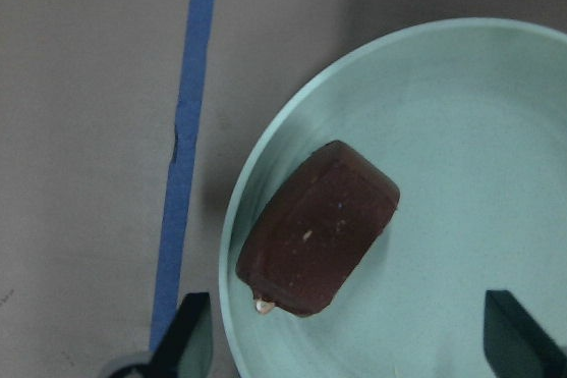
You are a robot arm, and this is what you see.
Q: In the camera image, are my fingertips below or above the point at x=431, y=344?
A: above
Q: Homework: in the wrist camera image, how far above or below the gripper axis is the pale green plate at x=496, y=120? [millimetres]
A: up 59 millimetres
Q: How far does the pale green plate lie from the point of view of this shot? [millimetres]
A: 203 millimetres
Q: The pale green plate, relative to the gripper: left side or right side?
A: right
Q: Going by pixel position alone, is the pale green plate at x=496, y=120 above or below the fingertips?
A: above
